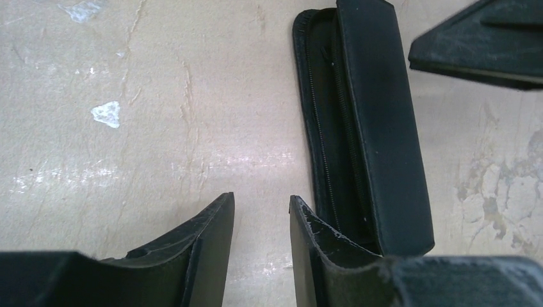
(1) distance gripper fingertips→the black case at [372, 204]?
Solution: 4.1 in
